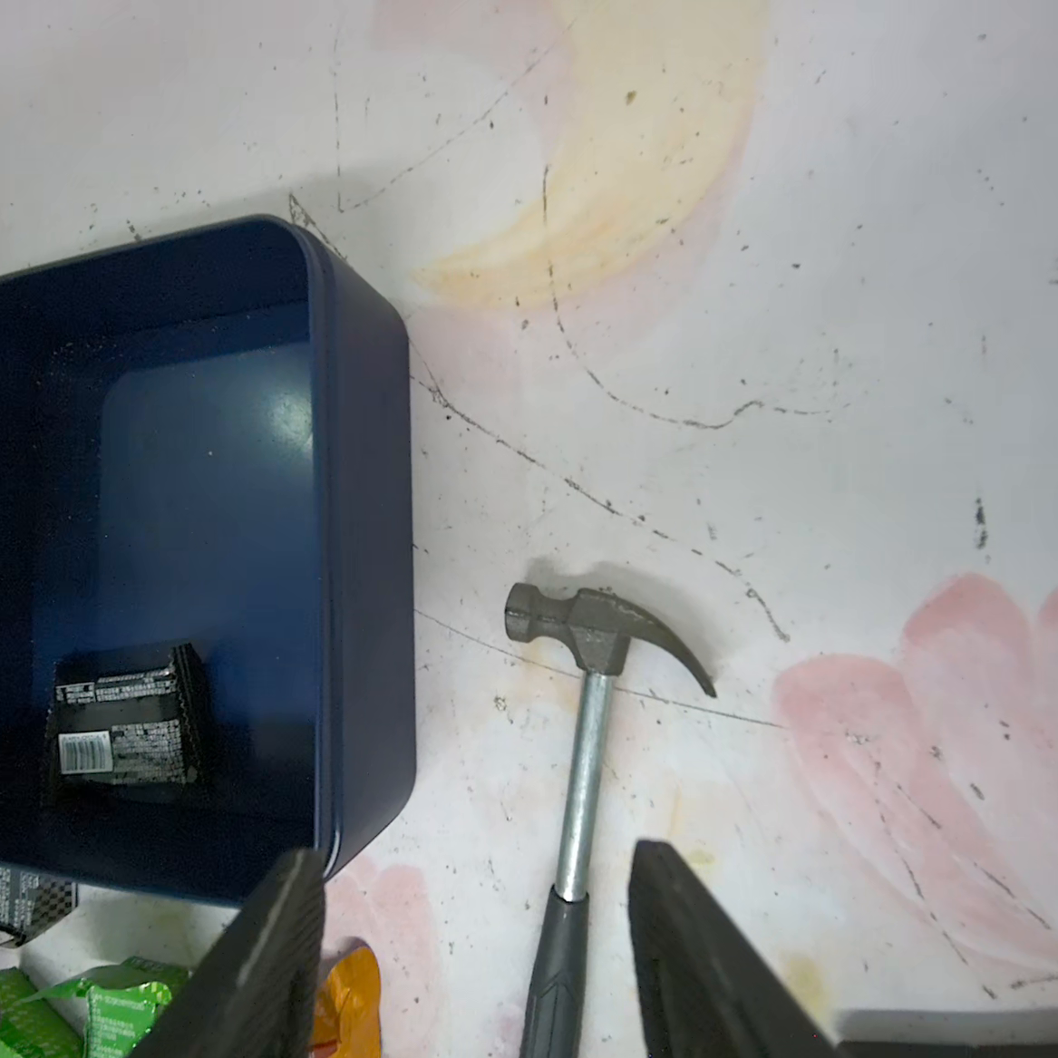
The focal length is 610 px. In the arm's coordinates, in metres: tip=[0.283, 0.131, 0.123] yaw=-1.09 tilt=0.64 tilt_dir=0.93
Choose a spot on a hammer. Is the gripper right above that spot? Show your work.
Hammer: at (590, 753)
Where the gripper would land: (573, 743)
Offset right in the image ≈ 0.006 m
Offset up in the image ≈ -0.002 m
Image right, in the arm's axes = (cos(yaw), sin(yaw)) = (cos(-1.09), sin(-1.09)) = (0.462, -0.887)
Image up, in the arm's axes = (-sin(yaw), cos(yaw)) = (0.887, 0.462)
Move = offset right * image right + offset up * image up = 0.006 * (0.462, -0.887) + (-0.002) * (0.887, 0.462) = (0.001, -0.006) m
Goal = tip + move = (0.283, 0.131) + (0.001, -0.006) = (0.284, 0.125) m
Length of the move = sqrt(0.001^2 + (-0.006)^2) = 0.006 m
Lined up (within 0.02 m)? 0.006 < 0.02, so yes
